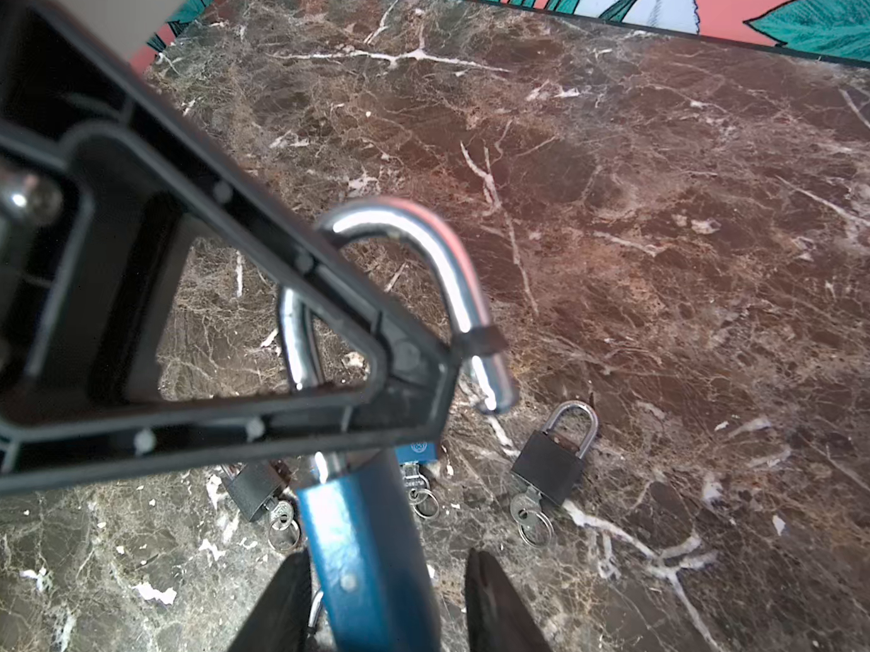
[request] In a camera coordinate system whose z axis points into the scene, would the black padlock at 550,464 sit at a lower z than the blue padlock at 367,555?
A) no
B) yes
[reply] A
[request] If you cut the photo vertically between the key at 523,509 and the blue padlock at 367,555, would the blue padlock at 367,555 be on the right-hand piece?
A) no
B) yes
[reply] A
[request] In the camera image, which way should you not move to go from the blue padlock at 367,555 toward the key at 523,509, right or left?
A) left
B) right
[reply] A
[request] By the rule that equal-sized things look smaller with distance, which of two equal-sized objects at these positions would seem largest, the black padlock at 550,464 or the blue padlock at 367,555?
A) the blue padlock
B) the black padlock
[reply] A
